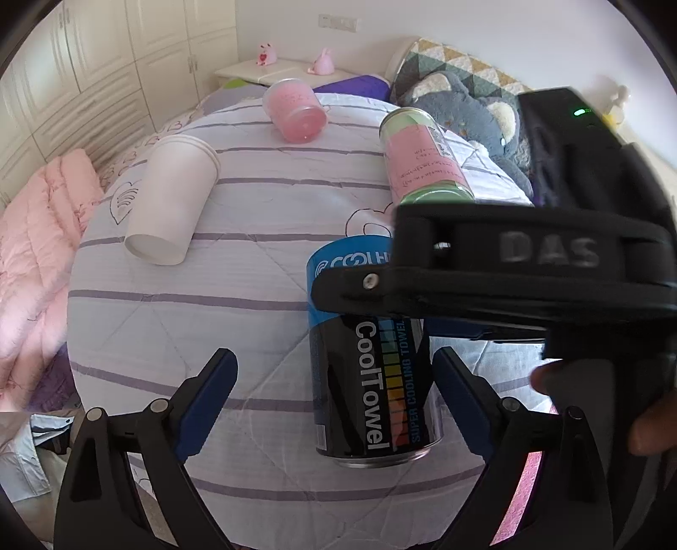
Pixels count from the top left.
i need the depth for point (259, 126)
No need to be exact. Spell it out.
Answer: twenty-nine centimetres
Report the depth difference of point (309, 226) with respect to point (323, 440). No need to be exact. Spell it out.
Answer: eleven centimetres
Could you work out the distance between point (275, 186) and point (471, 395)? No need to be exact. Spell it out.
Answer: twenty-three centimetres
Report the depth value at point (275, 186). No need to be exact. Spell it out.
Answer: twenty-three centimetres
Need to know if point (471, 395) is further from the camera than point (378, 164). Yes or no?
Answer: no
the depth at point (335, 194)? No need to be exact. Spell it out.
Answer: twenty-three centimetres
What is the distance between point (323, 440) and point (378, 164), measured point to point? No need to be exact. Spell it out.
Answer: twenty-six centimetres
